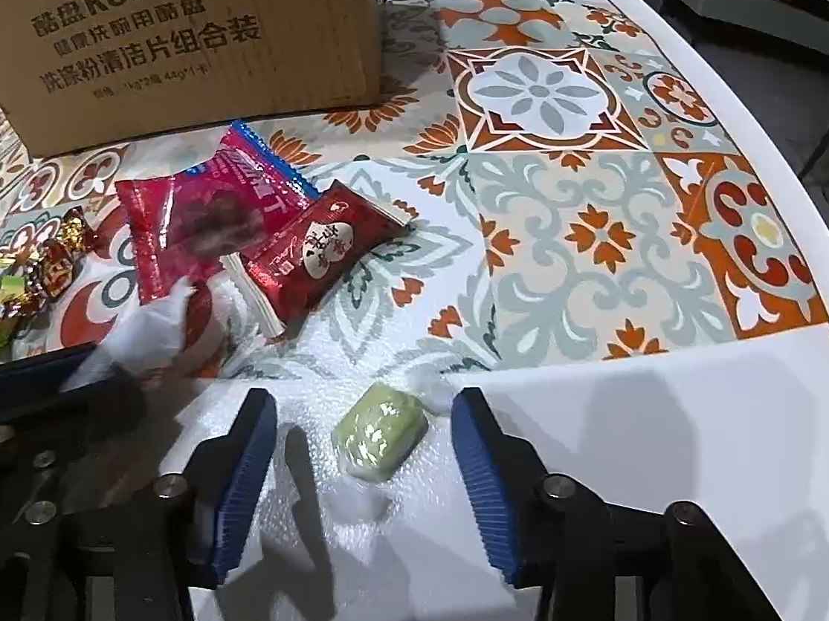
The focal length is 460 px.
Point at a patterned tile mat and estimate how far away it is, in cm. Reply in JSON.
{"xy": [581, 180], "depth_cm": 17.1}
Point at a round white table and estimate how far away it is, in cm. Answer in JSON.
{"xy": [692, 478], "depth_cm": 10.1}
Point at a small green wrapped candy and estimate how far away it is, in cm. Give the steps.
Location: (380, 433)
Endpoints: (348, 409), (408, 457)
Apparent span = √((408 - 348)² + (457 - 409)²) = 77 px
Physical span ≈ 2.1 cm
Depth = focal length × physical span / apparent span = 460 × 2.1 / 77 = 12.5 cm
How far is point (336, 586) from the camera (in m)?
0.102
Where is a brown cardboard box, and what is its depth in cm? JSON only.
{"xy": [179, 10], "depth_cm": 16.4}
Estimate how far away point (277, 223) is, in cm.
16.3
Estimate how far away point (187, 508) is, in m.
0.071
